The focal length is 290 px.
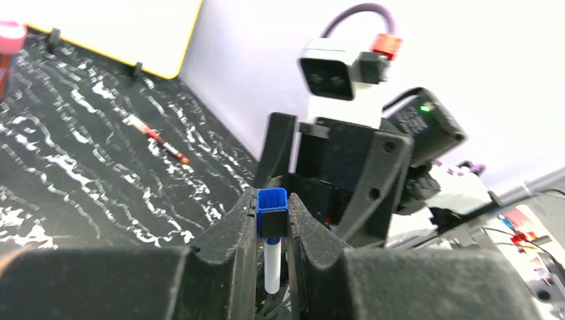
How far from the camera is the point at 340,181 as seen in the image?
223mm

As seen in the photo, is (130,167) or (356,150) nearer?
(356,150)

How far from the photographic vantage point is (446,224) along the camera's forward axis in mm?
504

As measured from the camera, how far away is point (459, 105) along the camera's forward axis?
0.621 m

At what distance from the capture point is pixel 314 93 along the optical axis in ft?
0.775

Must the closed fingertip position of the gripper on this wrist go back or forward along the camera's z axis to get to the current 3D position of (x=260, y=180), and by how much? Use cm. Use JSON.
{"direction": "forward", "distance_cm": 7.0}

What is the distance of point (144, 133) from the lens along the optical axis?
56.4 centimetres

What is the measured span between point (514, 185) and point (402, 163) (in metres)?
0.639

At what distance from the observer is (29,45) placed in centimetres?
49.6

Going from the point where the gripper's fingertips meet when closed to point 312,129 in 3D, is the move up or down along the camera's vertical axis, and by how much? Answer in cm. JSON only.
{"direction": "up", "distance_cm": 4.5}

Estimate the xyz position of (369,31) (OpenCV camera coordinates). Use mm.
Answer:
(199, -284, 618)

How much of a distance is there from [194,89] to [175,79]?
0.054 m

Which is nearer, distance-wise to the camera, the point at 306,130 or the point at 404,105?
the point at 306,130

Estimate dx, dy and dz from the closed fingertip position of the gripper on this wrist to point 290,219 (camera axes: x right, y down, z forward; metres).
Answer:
(0.007, 0.003, -0.044)

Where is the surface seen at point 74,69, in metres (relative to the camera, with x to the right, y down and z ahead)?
(-0.379, -0.174, 0.533)

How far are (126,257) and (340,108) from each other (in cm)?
21.6

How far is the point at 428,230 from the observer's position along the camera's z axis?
20.02 inches

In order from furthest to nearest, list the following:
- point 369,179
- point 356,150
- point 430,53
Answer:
point 430,53 > point 356,150 > point 369,179

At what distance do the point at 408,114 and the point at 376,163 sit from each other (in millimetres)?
97

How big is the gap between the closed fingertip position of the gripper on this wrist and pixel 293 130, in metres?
0.092

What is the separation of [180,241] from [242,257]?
0.459 m

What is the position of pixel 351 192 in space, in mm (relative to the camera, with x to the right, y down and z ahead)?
(58, 23, 224)

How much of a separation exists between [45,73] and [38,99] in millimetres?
63

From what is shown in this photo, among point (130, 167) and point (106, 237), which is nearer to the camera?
point (106, 237)

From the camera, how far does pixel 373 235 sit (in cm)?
20.7

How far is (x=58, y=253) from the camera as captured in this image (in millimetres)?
34

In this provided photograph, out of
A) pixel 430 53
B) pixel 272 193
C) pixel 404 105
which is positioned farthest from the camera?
pixel 430 53
